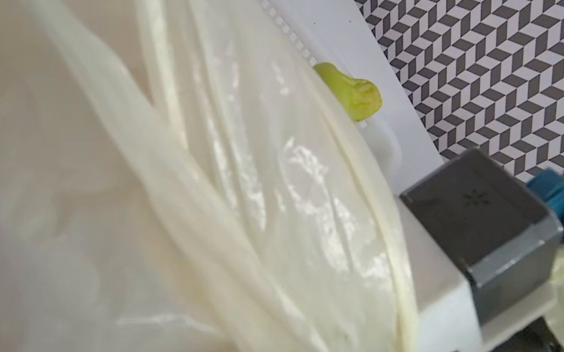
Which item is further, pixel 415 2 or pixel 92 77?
pixel 415 2

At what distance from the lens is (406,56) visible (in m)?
0.779

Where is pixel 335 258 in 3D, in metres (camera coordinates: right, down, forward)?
(0.010, 0.014, 0.073)

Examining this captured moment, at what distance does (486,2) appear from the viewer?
26.33 inches

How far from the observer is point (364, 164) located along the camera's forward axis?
0.077 m

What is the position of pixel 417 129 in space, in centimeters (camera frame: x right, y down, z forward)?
(24.2, -7.6, 70.2)

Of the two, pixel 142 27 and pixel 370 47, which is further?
pixel 370 47

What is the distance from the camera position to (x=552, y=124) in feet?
2.135

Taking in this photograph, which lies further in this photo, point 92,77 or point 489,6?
point 489,6

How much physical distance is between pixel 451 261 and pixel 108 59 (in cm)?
7.9

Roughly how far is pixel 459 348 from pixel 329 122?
68 mm

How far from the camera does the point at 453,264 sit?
0.298ft

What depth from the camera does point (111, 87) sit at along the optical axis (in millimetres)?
56

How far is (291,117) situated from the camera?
0.064 metres

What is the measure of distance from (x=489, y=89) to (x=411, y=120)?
0.145m

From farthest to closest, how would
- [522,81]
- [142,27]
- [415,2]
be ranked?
[415,2] > [522,81] > [142,27]

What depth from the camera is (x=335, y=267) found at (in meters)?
0.073

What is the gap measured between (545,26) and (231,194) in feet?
2.426

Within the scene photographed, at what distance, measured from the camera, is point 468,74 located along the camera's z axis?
0.715 m

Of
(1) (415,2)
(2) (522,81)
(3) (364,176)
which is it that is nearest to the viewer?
(3) (364,176)

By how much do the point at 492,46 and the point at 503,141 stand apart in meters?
0.155

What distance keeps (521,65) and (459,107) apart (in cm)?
11.8

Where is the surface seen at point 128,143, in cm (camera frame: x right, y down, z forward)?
(-2.1, -0.4, 5.7)
